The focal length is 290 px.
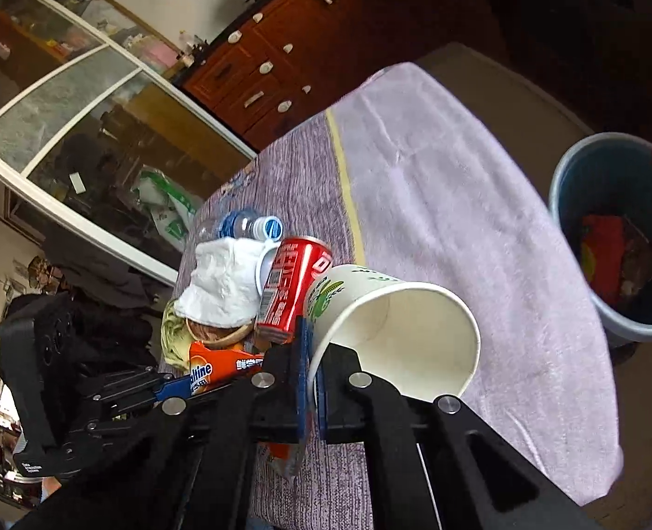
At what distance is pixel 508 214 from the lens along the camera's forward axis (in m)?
0.195

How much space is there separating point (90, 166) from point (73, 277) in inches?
25.26

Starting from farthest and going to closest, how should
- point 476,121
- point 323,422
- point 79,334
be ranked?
point 79,334
point 476,121
point 323,422

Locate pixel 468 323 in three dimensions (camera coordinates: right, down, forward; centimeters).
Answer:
(6.3, 2.6, 11.4)

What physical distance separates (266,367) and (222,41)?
142.9 centimetres

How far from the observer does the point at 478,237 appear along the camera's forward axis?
20.5cm

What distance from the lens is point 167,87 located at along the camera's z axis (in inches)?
40.45

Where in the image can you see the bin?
(563, 195)

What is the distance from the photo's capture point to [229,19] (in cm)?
117.9

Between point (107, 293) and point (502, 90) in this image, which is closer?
point (502, 90)

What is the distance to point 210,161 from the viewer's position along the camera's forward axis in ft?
3.827

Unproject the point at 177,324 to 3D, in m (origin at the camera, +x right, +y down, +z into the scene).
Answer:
(-0.220, 0.091, 0.379)

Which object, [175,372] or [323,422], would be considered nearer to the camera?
[323,422]

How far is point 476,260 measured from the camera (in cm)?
19.9

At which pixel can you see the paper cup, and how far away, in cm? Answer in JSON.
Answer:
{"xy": [394, 330], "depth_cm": 14.9}

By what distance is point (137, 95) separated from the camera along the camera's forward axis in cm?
87.9

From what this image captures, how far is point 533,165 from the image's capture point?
63.8 cm

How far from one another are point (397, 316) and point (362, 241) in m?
0.143

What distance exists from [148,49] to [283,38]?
0.870 metres
